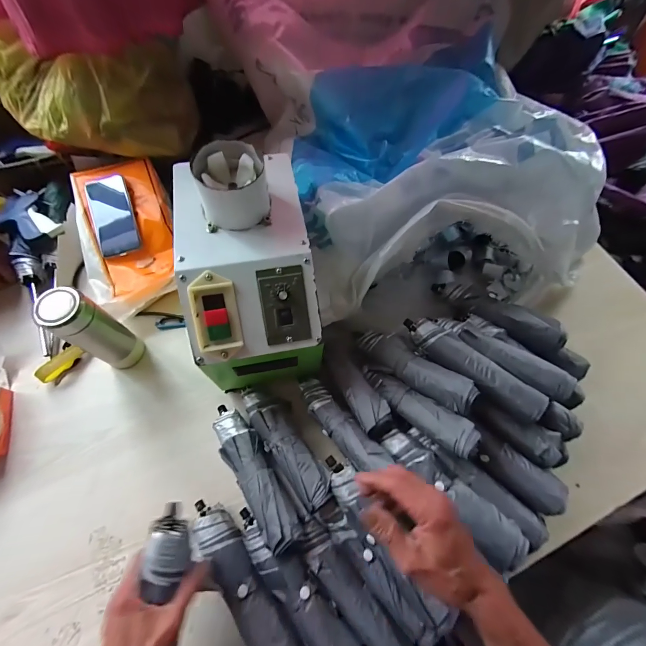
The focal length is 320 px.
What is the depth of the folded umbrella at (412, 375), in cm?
49.6
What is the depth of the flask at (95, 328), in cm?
49.3
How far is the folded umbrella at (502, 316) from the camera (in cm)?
55.2
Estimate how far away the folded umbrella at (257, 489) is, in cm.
46.8
